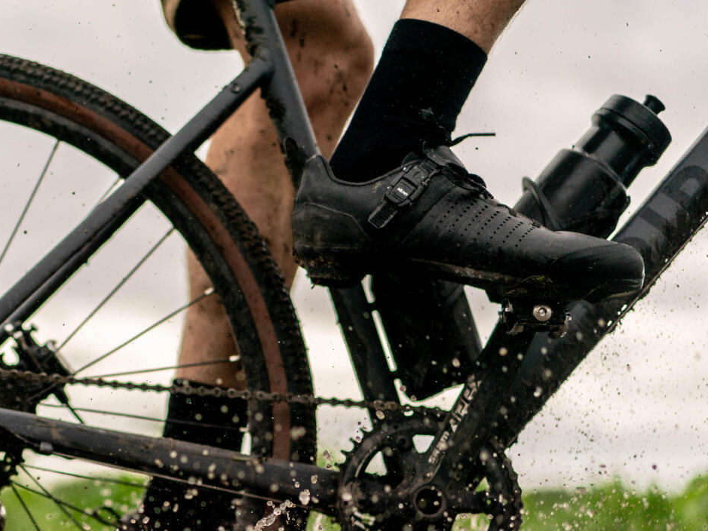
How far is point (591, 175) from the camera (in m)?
4.10
